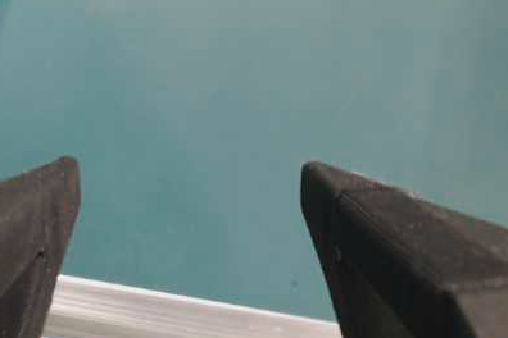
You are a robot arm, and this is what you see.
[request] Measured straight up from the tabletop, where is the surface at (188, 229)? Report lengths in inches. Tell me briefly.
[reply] Its height is 0.0 inches.
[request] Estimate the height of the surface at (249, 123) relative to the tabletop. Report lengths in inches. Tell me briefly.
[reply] It's 0.0 inches up.
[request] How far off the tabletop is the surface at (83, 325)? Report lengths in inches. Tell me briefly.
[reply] It's 1.1 inches up.
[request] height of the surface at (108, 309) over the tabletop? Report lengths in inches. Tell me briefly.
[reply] It's 1.1 inches up.
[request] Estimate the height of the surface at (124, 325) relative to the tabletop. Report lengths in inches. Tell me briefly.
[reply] It's 1.1 inches up.
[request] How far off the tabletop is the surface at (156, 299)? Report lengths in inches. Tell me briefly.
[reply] Its height is 1.2 inches.
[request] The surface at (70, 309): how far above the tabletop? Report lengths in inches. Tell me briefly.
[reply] Its height is 1.1 inches.
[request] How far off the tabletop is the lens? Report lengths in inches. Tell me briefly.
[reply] It's 10.3 inches up.
